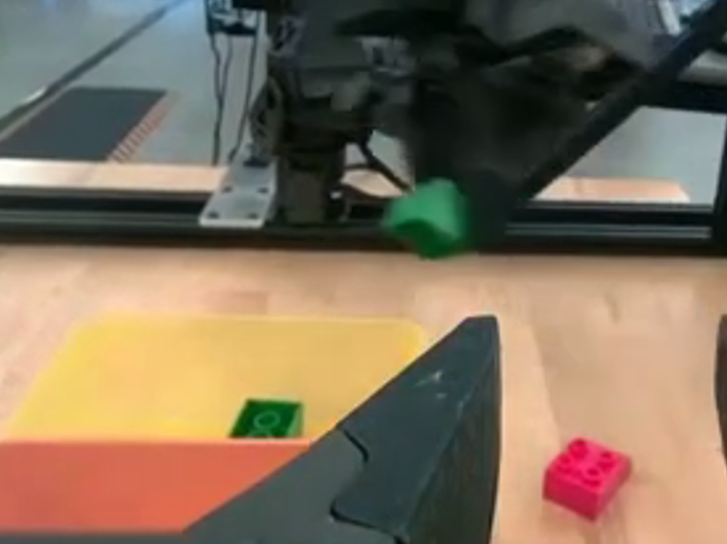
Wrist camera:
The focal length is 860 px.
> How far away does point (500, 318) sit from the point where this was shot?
624 mm.
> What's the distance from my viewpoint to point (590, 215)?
753 mm.
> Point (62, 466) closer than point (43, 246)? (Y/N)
Y.
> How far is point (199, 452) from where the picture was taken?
378 mm.
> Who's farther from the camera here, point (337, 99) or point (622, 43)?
Point (337, 99).
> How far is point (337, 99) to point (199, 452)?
334 mm.
